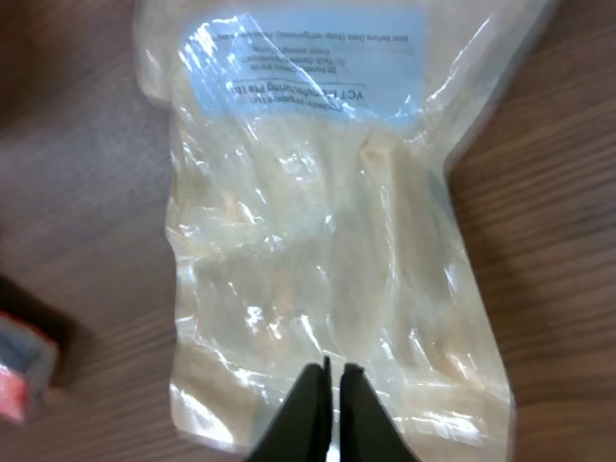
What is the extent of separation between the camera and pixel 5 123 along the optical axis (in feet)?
0.667

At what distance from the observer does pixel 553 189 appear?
0.155m

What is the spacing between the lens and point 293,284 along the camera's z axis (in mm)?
172

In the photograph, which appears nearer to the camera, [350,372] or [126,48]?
[350,372]

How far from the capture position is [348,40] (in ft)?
0.490

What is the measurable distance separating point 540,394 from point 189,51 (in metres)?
0.211

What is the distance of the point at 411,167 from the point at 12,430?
31.1 centimetres

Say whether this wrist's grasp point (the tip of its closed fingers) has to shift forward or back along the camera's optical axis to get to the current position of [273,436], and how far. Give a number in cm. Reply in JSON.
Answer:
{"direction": "back", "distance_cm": 3.3}

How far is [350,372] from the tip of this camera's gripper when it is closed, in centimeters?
1.2

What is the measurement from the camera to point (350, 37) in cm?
14.9

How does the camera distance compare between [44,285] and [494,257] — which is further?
[44,285]

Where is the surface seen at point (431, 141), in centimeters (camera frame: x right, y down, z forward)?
(4.7, -3.4, 15.5)

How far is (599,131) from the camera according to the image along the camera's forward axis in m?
0.145

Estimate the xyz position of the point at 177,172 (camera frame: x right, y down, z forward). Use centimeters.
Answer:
(-5.6, -2.5, 18.2)

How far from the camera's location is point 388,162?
0.149 m

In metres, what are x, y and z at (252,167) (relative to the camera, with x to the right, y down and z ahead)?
(-0.022, -0.025, 0.166)

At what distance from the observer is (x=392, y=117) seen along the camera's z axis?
0.153 metres

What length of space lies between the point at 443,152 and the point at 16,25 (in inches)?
7.43

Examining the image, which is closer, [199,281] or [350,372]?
[350,372]

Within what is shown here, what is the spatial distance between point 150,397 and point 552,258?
0.223 m

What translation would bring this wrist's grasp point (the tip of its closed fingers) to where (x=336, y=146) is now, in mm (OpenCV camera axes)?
(6, -66, 61)

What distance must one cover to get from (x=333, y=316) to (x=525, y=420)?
112 millimetres

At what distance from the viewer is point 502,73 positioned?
0.146 metres

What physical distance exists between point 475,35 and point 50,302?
24.7 centimetres

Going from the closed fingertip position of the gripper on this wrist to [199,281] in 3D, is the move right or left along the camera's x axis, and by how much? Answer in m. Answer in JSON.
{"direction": "left", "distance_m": 0.053}

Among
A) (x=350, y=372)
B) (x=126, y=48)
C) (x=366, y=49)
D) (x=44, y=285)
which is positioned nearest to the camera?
(x=350, y=372)

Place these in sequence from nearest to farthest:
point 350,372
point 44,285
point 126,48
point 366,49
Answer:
1. point 350,372
2. point 366,49
3. point 126,48
4. point 44,285
